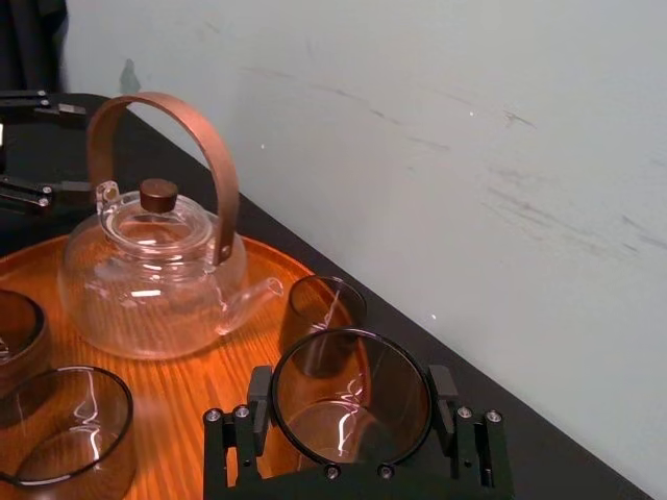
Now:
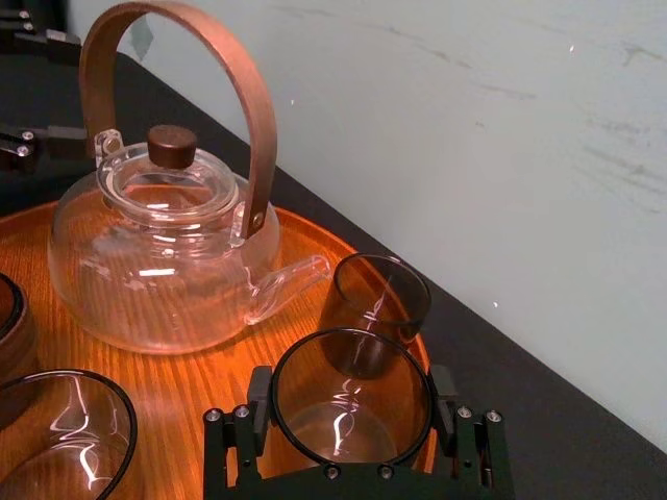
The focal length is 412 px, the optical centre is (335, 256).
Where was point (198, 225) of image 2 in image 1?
[179, 256]
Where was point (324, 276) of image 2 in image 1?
[278, 294]
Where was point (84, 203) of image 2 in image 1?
[88, 240]
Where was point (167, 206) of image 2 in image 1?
[154, 242]
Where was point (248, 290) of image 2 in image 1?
[220, 306]
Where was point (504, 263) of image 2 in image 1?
[437, 281]
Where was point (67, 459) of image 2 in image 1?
[76, 439]
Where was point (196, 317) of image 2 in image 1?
[177, 328]
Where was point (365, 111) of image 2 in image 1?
[321, 156]
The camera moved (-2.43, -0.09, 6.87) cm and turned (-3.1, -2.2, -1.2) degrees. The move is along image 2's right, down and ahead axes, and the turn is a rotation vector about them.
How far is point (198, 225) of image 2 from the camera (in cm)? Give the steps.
Match in image 1: (179, 256)
Lens distortion: small
Without the rotation = (179, 256) rotated by (3.1, 2.2, 1.2) degrees = (197, 231)
Shift in y = 231 - 225 = 6 px, too small to triangulate
Depth ≈ 22.9 cm
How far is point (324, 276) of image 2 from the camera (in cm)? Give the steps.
Match in image 1: (278, 294)
Lens distortion: small
Without the rotation = (278, 294) rotated by (3.1, 2.2, 1.2) degrees = (294, 270)
Shift in x = 294 - 324 = -30 px
Pixels from centre = 294 - 335 = -41 px
Depth = (focal length · move right - pixels from centre · move ahead) / shift = (412 · (-2.43) - (-41) · 6.87) / (-30) = (-1001.16 - (-281.67)) / (-30) = -719.49 / (-30) = 24.0 cm
